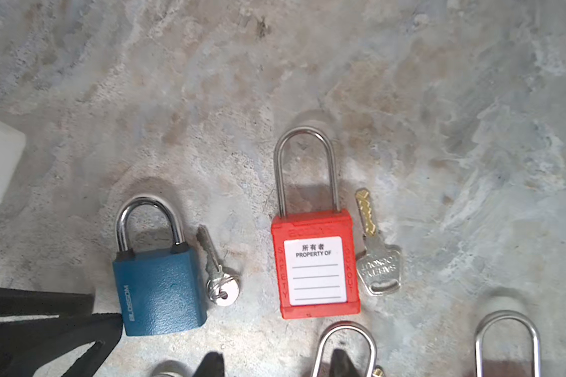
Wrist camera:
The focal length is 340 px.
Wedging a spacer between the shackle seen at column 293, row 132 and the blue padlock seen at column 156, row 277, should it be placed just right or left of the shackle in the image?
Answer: Left.
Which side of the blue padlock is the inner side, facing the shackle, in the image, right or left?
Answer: Right.
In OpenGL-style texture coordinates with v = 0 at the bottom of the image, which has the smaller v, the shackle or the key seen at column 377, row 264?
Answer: The key.
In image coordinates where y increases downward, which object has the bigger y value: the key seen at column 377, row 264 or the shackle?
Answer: The key.
